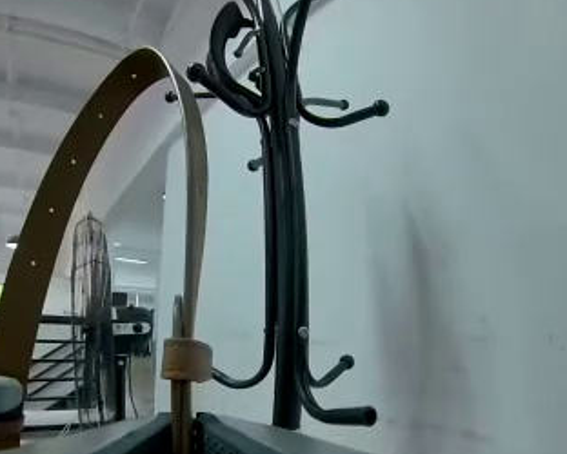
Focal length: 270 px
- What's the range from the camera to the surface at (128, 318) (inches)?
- Approx. 28.6 in.
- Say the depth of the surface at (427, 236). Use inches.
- Approx. 22.6 in.
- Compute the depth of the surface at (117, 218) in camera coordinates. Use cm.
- Approx. 263.6 cm.
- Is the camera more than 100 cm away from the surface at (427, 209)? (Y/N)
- N.
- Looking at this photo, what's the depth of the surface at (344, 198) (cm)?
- Approx. 73.1 cm.
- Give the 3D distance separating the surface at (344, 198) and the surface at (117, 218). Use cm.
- Approx. 271.3 cm.
